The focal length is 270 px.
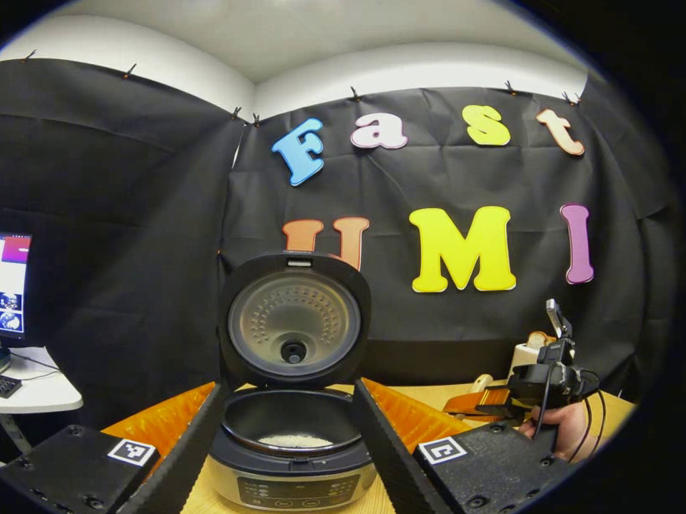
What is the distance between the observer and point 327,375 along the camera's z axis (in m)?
0.37

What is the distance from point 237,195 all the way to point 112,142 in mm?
578

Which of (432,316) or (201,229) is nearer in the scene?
(432,316)

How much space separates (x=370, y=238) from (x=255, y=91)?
1.66 metres

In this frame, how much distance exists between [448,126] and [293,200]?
67.9 cm

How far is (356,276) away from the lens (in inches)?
13.51

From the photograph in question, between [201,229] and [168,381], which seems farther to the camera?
[201,229]

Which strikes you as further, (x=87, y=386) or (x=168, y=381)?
(x=168, y=381)

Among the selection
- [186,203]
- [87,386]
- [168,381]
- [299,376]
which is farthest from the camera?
[186,203]

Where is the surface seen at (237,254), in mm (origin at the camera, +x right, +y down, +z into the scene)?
(-392, -14, 946)

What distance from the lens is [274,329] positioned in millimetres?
361

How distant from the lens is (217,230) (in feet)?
3.26

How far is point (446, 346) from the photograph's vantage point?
71.6 centimetres

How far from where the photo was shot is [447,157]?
0.81 metres

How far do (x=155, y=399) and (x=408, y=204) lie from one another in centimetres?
116.8

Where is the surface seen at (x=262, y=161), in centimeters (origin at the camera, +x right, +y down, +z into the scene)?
(-33.3, -48.3, 106.0)

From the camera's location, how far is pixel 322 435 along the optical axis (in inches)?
12.84

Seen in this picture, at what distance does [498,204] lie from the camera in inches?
28.91

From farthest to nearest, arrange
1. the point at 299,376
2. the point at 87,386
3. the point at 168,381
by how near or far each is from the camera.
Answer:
the point at 168,381
the point at 87,386
the point at 299,376

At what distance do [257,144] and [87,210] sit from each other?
79.6 centimetres

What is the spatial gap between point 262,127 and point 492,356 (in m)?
1.39

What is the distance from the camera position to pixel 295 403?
0.34 metres

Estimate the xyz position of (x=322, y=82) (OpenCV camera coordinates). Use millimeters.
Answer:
(-53, -1241, 1340)
